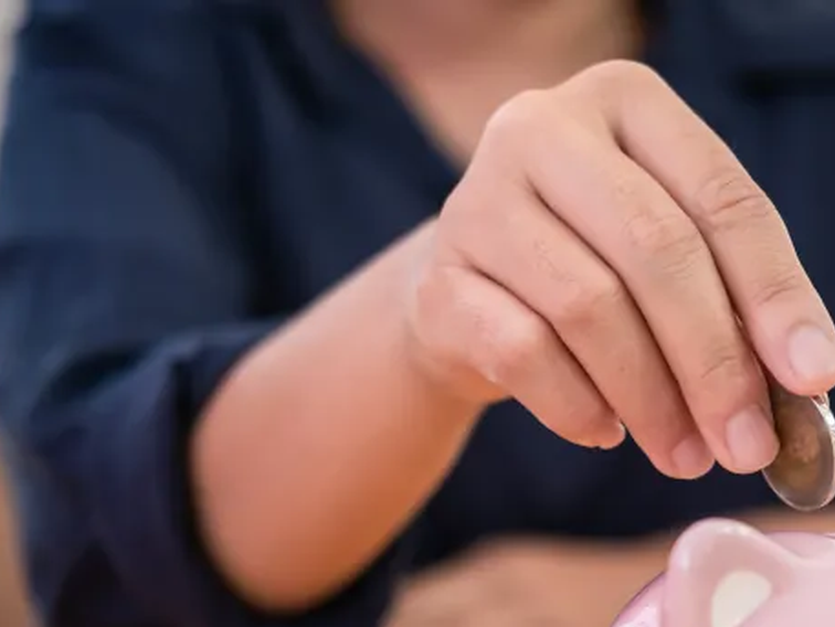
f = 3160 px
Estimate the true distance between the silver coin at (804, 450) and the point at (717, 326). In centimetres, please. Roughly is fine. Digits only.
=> 3
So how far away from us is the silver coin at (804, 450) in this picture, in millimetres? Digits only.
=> 656
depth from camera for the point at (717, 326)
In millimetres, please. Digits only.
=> 649
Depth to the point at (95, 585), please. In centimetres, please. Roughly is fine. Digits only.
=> 98
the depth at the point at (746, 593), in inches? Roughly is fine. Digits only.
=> 24
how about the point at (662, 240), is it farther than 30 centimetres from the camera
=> yes
